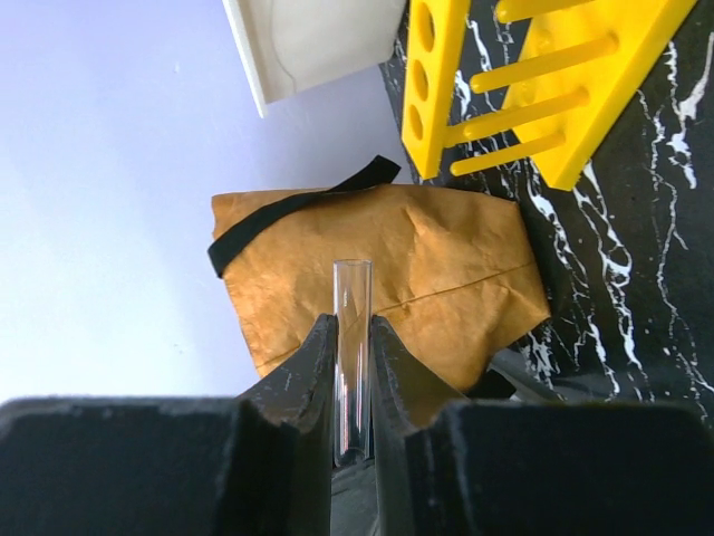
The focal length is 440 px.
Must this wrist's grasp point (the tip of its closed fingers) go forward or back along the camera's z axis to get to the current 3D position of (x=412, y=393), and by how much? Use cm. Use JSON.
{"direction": "back", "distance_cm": 6.7}

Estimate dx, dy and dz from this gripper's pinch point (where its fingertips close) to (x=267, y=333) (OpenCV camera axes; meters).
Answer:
(-0.094, 0.042, 0.295)

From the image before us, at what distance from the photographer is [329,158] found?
0.661m

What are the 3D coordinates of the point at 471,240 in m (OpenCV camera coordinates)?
(0.091, -0.027, 0.361)

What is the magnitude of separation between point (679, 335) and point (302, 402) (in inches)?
9.64

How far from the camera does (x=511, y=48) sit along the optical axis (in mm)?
301

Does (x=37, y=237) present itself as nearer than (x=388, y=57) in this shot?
No

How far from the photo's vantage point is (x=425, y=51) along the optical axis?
0.719ft

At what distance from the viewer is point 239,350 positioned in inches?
26.37

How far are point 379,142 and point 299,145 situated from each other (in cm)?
12.2

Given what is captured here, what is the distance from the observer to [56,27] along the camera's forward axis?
1.949ft

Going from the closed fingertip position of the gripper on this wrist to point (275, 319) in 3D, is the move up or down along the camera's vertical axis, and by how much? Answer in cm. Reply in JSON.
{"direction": "down", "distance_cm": 2.8}

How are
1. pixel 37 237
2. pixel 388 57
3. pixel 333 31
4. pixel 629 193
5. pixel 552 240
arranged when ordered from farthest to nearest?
pixel 37 237, pixel 388 57, pixel 333 31, pixel 552 240, pixel 629 193

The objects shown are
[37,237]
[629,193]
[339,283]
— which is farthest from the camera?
[37,237]

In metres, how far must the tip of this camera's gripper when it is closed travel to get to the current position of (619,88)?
0.179

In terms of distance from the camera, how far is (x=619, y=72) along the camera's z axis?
20.3 centimetres

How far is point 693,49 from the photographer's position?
18.1 centimetres

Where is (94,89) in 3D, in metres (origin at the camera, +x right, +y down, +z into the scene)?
(-0.376, -0.257, 0.608)

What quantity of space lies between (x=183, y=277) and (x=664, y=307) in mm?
595

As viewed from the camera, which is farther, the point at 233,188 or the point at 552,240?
the point at 233,188

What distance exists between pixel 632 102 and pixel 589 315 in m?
0.154

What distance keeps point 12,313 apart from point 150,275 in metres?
0.198

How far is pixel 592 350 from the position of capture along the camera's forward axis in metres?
0.324

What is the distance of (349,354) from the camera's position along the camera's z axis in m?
0.142

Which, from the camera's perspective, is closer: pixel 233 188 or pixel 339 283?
pixel 339 283

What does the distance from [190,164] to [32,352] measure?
0.357 metres

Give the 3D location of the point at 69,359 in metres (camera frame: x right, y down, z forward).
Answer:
(-0.430, 0.127, 0.637)
